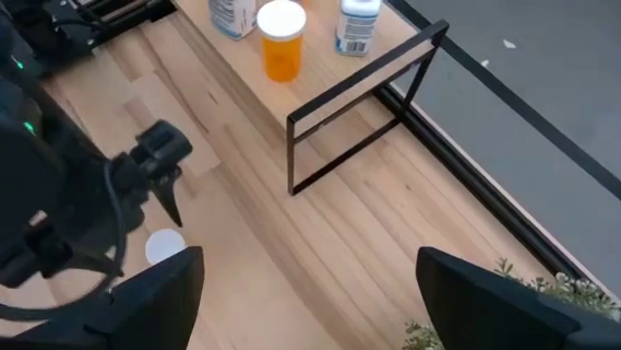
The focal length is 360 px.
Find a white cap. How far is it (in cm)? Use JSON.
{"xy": [166, 244], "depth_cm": 39.8}
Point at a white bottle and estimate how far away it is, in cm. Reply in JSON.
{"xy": [365, 25], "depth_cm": 35.3}
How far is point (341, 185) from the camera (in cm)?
49.5
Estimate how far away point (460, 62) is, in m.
1.625
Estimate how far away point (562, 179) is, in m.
1.412
